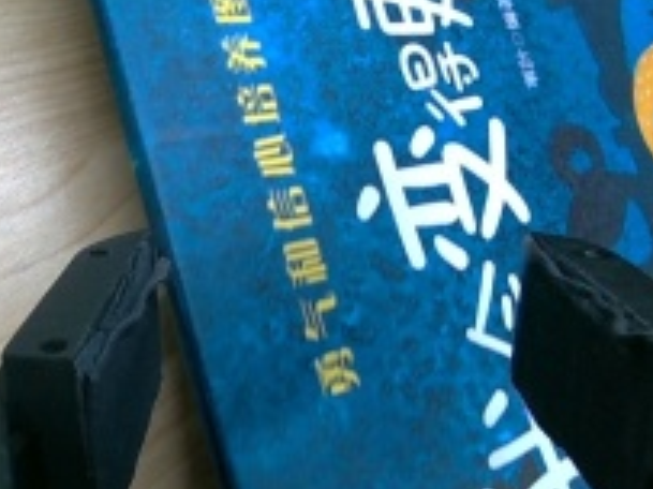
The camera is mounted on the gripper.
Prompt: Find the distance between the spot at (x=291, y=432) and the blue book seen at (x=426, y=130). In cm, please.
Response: roughly 7.7 cm

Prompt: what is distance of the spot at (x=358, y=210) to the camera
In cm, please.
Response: roughly 13.6 cm

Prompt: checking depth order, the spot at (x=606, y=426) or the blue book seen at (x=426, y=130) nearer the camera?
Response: the spot at (x=606, y=426)

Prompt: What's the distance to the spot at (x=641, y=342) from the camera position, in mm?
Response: roughly 77 mm

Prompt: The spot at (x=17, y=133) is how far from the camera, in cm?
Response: roughly 12.5 cm

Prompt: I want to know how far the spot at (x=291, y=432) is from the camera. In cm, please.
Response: roughly 10.9 cm

